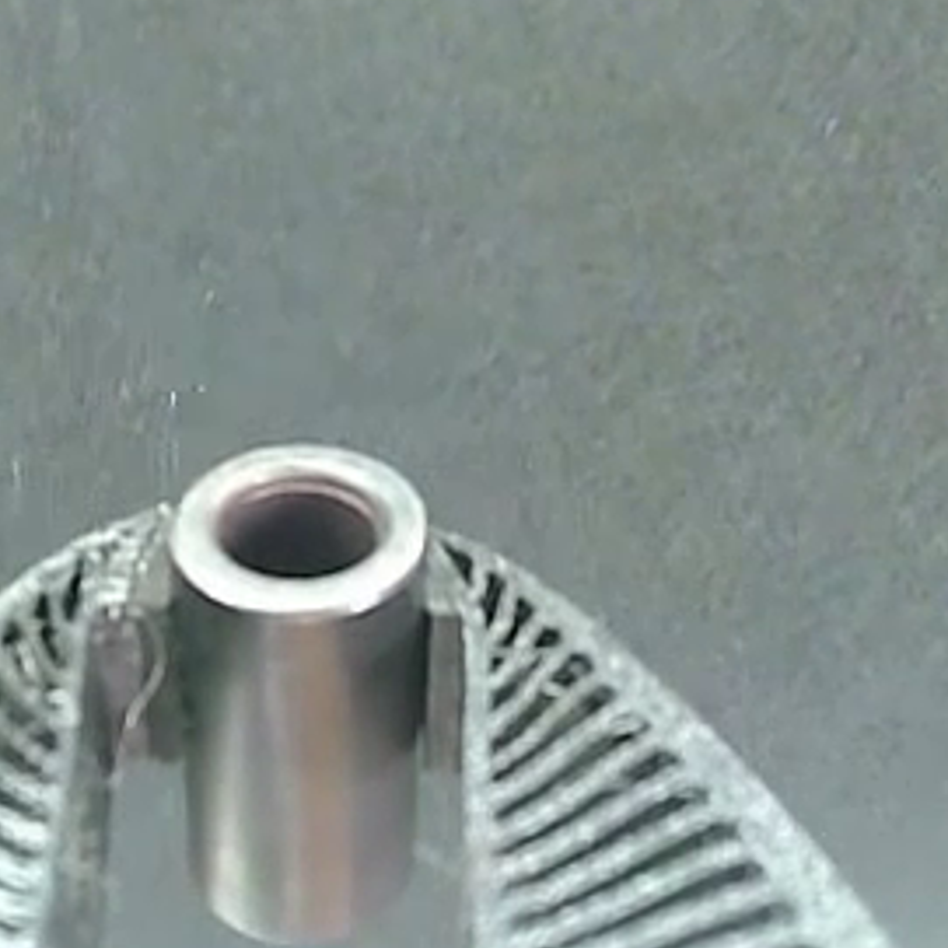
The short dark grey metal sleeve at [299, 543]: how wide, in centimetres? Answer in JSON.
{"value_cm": 1.9}

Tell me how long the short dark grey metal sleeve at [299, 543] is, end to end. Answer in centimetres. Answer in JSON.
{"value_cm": 4.3}

